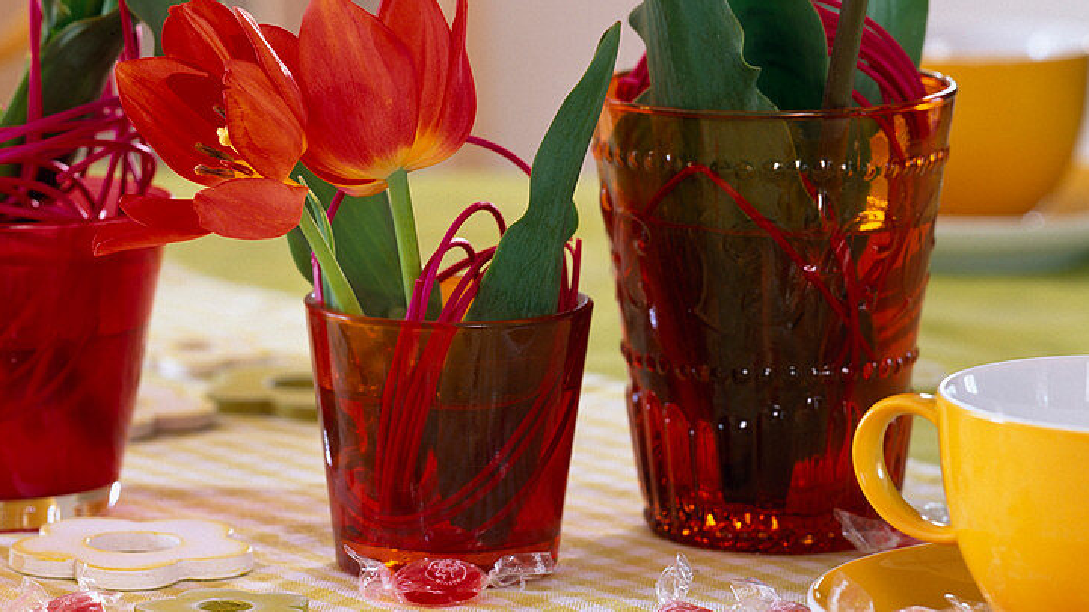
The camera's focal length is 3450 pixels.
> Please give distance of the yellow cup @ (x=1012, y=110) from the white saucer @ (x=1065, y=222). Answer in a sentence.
The Euclidean distance from the yellow cup @ (x=1012, y=110) to the white saucer @ (x=1065, y=222) measures 3.9 centimeters.
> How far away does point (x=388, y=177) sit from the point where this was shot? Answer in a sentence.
In camera coordinates, point (x=388, y=177) has a depth of 72.8 centimeters.
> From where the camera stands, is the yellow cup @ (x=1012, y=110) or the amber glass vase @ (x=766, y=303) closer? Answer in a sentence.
Of the yellow cup @ (x=1012, y=110) and the amber glass vase @ (x=766, y=303), the lower depth value goes to the amber glass vase.
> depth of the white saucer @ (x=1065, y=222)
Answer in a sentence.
The white saucer @ (x=1065, y=222) has a depth from the camera of 111.0 centimeters.
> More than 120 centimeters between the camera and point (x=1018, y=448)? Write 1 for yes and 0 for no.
0
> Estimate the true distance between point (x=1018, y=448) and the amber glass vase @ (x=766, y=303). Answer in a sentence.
As the crow flies, point (x=1018, y=448) to the amber glass vase @ (x=766, y=303) is 9.4 centimeters.
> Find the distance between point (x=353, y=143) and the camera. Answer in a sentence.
The depth of point (x=353, y=143) is 71.8 centimeters.
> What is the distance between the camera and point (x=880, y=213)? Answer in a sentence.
Point (x=880, y=213) has a depth from the camera of 77.5 centimeters.
